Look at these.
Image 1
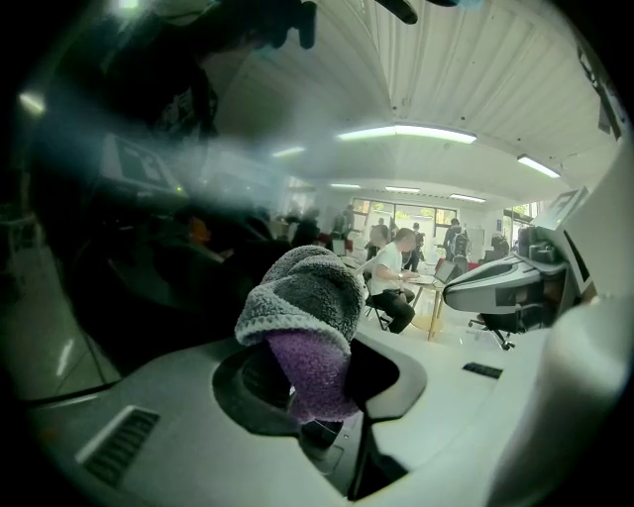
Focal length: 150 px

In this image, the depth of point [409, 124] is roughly 1.46 m.
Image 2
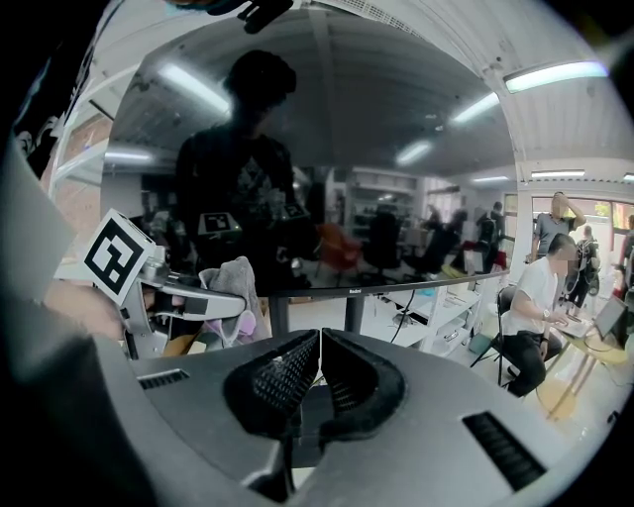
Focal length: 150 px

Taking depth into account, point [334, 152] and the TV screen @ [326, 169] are 0.03 m apart.
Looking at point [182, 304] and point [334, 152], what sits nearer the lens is point [182, 304].
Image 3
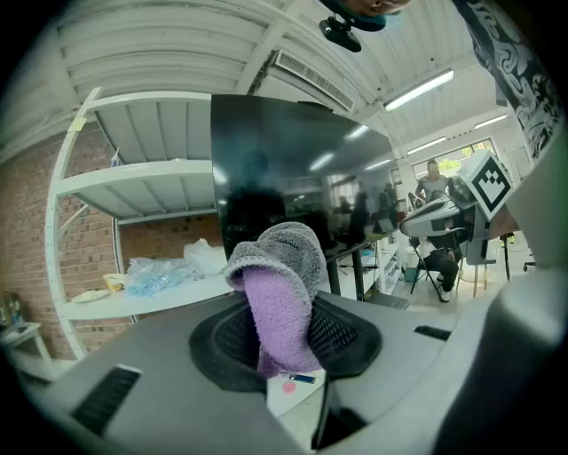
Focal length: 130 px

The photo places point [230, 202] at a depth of 0.36 m.
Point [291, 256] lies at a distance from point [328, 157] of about 0.55 m.
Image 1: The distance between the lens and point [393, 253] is 1.49 m.
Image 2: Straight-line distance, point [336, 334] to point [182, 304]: 0.16 m.
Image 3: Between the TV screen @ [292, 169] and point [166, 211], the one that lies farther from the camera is point [166, 211].
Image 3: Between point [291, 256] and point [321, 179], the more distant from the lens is point [321, 179].
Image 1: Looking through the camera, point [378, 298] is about 1.55 m away.
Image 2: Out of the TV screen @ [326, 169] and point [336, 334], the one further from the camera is the TV screen @ [326, 169].
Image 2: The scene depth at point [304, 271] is 0.23 m.
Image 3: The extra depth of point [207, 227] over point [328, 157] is 0.40 m.
